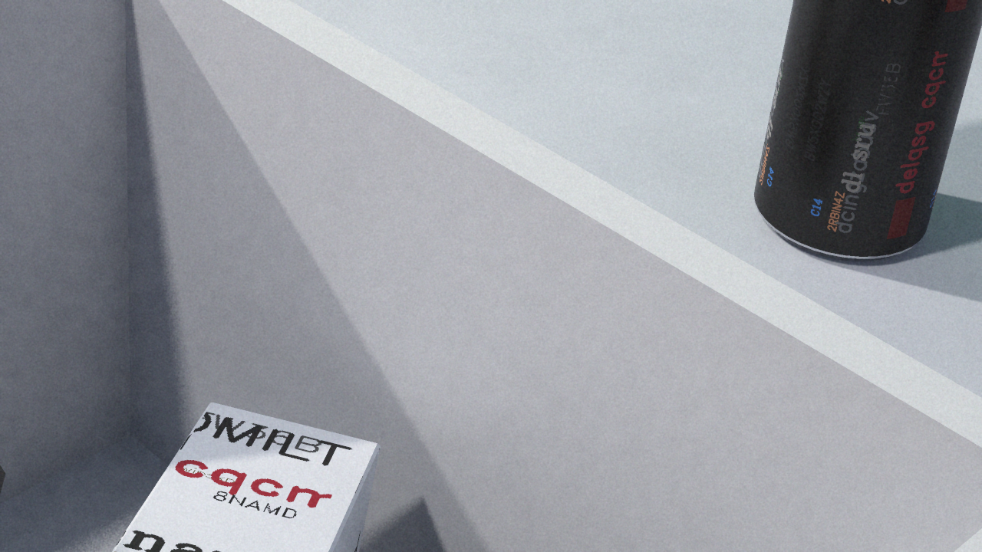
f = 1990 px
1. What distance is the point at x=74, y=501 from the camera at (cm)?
around 58.6cm
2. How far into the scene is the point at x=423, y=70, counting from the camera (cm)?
around 81.8cm
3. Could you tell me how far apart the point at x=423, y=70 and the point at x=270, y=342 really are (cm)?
around 30.0cm
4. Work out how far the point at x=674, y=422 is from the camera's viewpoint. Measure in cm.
around 43.7cm
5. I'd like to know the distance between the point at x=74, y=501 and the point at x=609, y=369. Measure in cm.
around 21.0cm
